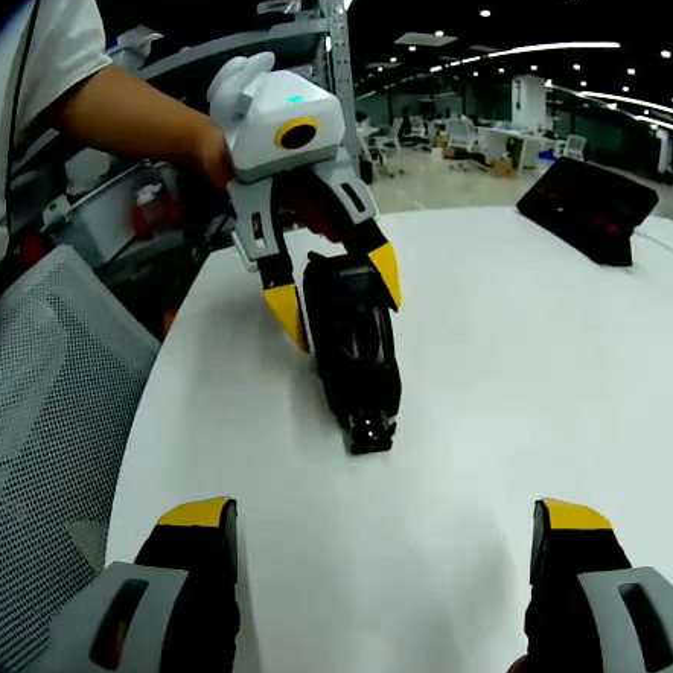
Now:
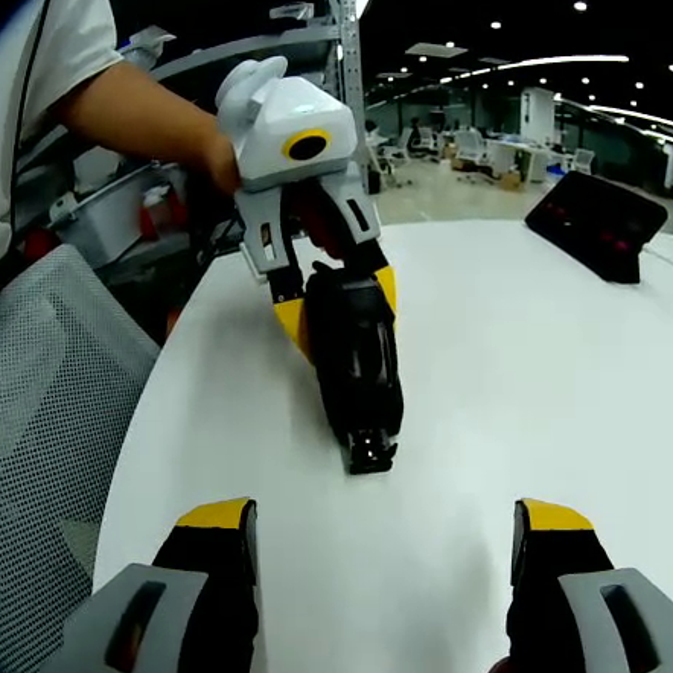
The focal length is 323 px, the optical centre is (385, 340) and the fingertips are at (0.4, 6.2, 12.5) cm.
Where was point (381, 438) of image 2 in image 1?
[381, 419]
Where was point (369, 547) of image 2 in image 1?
[372, 527]
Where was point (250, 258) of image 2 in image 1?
[242, 247]
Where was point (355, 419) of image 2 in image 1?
[355, 399]
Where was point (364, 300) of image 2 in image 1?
[361, 285]
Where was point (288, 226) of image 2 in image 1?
[280, 217]
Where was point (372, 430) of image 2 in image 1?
[371, 411]
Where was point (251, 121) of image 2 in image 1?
[243, 114]
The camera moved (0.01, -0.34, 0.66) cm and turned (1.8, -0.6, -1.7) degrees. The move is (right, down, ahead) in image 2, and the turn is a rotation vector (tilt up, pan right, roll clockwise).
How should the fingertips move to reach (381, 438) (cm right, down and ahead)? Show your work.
Match in image 1: (381, 419)
Lens distortion: small
Corrected for the turn = (381, 419) rotated by (-1.8, 0.6, 1.7) degrees = (382, 430)
Parallax in y = 430 - 438 = -8 px, too small to triangulate
Estimated depth ≈ 17.7 cm
Right of the camera ≈ -0.2 cm
Down from the camera ≈ 5.6 cm
Offset = (right, down, depth) - fingertips = (-0.2, 5.6, 17.7) - (0.4, 6.2, 12.5) = (-0.6, -0.6, 5.2) cm
Between the fingers? no
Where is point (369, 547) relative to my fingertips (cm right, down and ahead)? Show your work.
Match in image 1: (372, 527)
Lens distortion: too large to triangulate
Estimated depth ≈ 13.5 cm
Right of the camera ≈ -0.8 cm
Down from the camera ≈ 10.1 cm
Offset = (right, down, depth) - fingertips = (-0.8, 10.1, 13.5) - (0.4, 6.2, 12.5) = (-1.2, 3.9, 1.0) cm
Between the fingers? no
